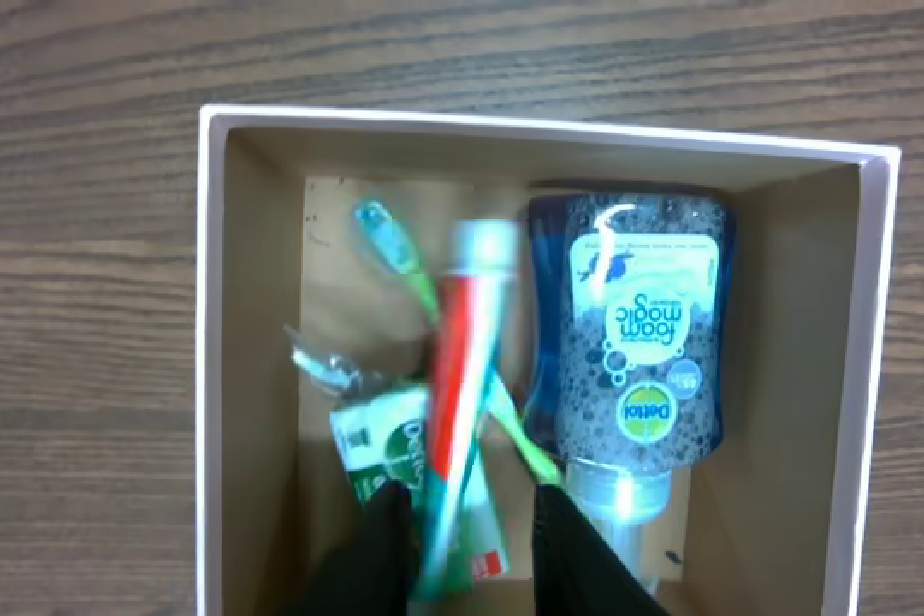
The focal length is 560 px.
Relative to the photo, should the blue soap bottle @ [628, 343] be pushed down or up so it arrives at the green toothbrush @ [384, 240]?
Up.
Horizontally in the image, is the green toothbrush @ [384, 240] on the left or the right of the blue soap bottle @ [628, 343]?
Left.
quick one: does the blue soap bottle @ [628, 343] move right or left to get to the green packet @ [375, 449]?
Left.
vertically in the picture, does the green toothbrush @ [384, 240] go down or up to reach the green packet @ [375, 449]?
Down.
Does the gripper overshoot the green toothbrush @ [384, 240] with its fingertips when it advances 0.1 m in its pointing direction?
No.
